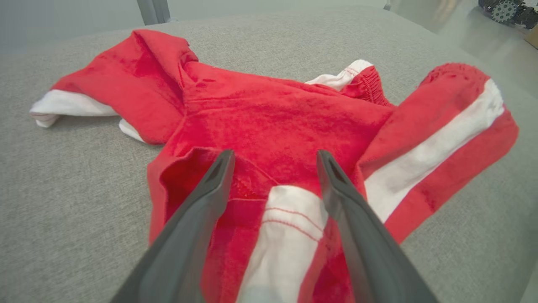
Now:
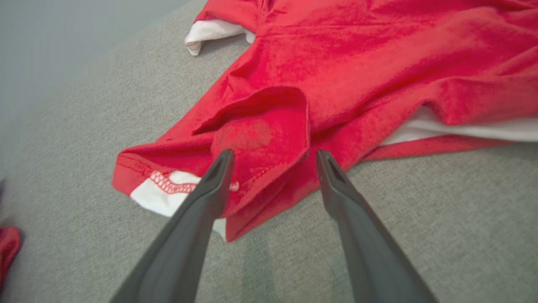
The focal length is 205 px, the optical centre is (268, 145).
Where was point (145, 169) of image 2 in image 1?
out of view
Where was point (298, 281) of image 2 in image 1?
out of view
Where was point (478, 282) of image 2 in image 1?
out of view
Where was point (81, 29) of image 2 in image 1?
out of view
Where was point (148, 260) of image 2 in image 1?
on the gripper
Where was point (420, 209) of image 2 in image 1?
out of view
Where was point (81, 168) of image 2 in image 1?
out of view
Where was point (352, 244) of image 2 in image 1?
on the gripper
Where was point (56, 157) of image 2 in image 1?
out of view
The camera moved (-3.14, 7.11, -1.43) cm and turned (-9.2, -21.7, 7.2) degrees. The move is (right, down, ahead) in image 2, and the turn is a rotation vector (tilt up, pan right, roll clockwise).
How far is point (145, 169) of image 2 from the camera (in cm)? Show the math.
Same point in image 1: out of view, so can't triangulate
Depth ≈ 11.3 cm
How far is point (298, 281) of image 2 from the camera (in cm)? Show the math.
Same point in image 1: out of view, so can't triangulate
Depth ≈ 10.9 cm
